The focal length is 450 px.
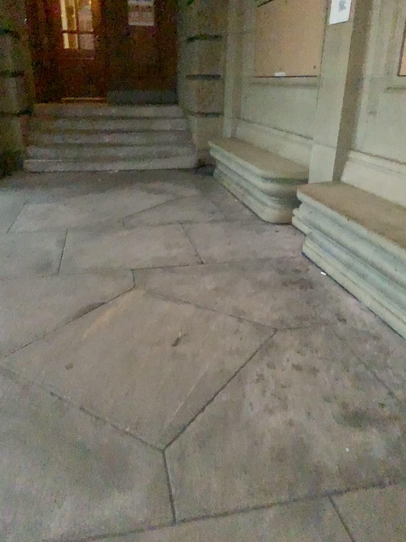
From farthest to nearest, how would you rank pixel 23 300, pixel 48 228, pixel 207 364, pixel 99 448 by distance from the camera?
pixel 48 228 > pixel 23 300 > pixel 207 364 > pixel 99 448

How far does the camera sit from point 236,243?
3604 mm

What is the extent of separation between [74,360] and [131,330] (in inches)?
14.3

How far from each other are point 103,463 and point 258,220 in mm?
3019

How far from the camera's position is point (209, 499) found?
1401 millimetres

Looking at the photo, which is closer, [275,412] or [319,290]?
[275,412]

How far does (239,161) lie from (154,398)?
345 centimetres

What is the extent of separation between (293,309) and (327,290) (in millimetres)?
366

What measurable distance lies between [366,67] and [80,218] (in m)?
2.70

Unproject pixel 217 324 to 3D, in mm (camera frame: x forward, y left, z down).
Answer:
(2430, -85, 320)

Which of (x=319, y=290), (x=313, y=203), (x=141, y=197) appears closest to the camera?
(x=319, y=290)

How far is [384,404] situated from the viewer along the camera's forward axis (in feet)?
5.97

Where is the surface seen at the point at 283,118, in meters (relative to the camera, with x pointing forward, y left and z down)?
(4.68, -0.85, -1.53)

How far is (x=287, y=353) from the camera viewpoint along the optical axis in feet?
7.08

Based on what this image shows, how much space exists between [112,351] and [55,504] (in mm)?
852

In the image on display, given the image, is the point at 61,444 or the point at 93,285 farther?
the point at 93,285

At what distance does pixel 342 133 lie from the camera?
3.33 m

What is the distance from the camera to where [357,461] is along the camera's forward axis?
155cm

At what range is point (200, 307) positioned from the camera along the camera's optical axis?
103 inches

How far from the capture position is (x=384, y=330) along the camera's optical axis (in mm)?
2357

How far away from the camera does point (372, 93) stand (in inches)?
122

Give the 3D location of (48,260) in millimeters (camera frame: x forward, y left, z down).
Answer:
(3234, 1111, -34)

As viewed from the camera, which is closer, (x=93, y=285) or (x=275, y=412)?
(x=275, y=412)
